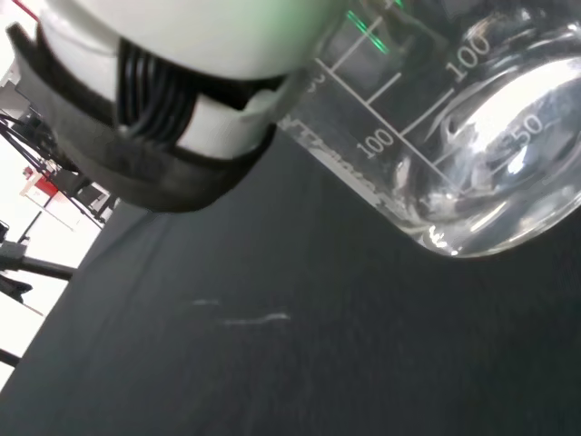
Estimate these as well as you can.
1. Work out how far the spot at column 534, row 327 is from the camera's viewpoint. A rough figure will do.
159 millimetres
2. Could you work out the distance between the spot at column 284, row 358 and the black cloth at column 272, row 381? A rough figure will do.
11 millimetres
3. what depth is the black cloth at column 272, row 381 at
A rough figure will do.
238 millimetres
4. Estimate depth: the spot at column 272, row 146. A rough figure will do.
448 millimetres
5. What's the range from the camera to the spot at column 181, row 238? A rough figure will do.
475 millimetres
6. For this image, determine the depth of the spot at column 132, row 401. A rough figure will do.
334 millimetres
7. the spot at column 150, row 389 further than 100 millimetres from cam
yep
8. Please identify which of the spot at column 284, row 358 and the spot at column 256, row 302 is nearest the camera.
the spot at column 284, row 358
